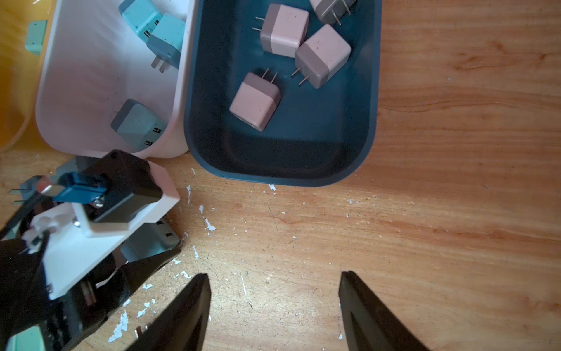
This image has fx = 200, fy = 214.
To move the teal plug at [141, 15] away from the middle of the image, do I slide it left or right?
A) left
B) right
A
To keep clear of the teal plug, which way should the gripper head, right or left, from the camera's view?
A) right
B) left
A
